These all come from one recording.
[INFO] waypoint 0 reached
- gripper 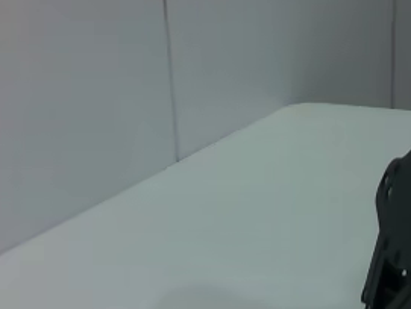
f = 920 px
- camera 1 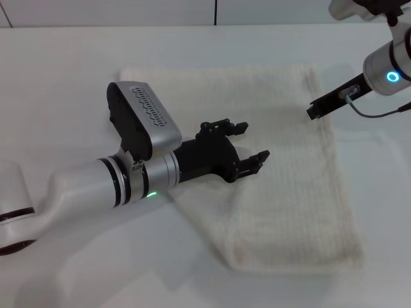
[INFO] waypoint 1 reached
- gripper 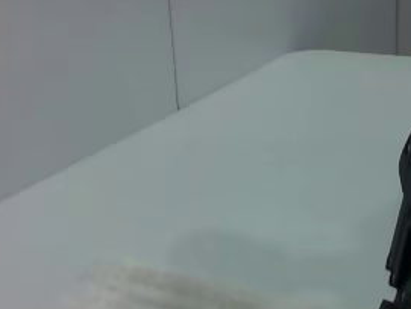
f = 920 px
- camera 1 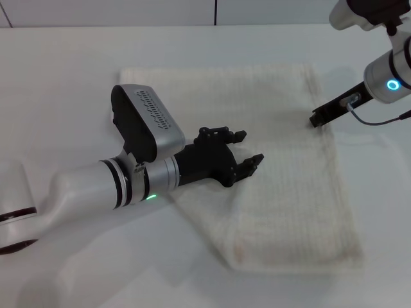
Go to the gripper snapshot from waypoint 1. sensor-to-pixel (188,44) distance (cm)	67.7
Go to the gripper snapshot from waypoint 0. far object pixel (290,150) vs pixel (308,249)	pixel (290,150)
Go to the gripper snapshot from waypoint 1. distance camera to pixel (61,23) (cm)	56.2
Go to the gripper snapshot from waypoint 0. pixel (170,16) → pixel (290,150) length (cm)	14.0
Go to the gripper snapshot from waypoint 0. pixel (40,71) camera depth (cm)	55.6
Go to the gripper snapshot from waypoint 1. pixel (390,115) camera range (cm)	67.6
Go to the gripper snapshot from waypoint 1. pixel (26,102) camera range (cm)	54.7
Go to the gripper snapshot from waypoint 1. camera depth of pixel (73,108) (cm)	58.2
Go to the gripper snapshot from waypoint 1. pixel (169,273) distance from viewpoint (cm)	46.8
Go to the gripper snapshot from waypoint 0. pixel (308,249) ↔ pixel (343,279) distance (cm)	4.7
